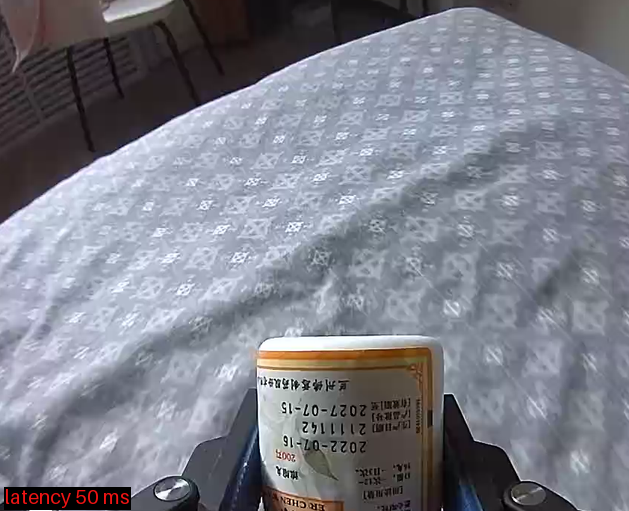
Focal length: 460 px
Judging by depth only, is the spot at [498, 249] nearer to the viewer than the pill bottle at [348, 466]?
No.
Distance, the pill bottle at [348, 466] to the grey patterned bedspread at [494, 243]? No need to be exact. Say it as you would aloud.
Eight inches.
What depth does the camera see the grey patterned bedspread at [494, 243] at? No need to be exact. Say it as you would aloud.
Ten inches.
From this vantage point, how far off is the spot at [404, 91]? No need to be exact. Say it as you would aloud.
Fifteen inches.
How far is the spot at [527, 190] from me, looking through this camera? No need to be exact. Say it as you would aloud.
Eleven inches.
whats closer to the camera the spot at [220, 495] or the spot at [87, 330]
The spot at [220, 495].
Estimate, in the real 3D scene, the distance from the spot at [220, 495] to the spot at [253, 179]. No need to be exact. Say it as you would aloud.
Eleven inches.
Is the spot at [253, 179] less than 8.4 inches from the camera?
No.
